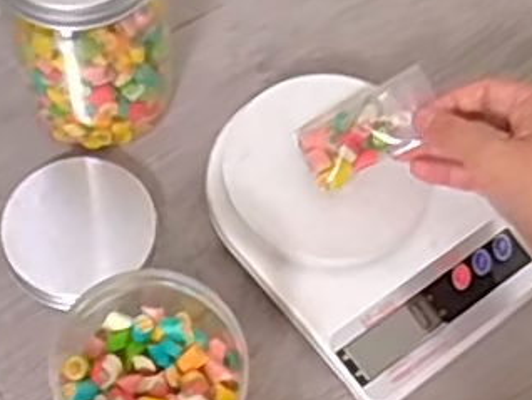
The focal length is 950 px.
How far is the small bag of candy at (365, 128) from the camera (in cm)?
51.0
